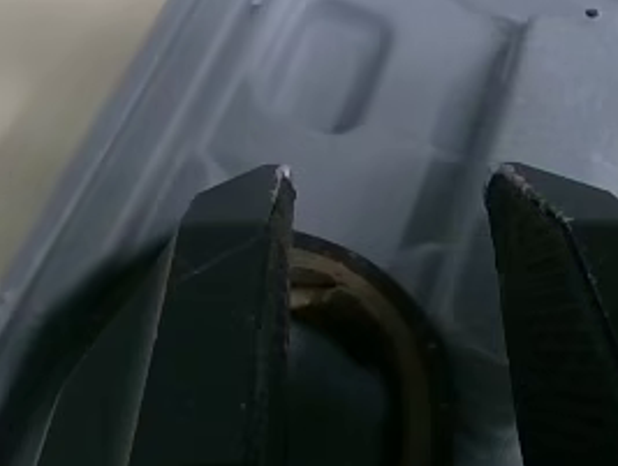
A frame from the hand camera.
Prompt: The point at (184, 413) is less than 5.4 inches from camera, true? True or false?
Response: true

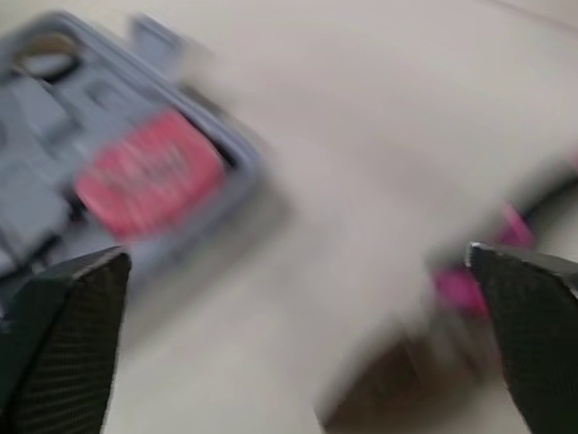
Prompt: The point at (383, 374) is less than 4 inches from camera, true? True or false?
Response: false

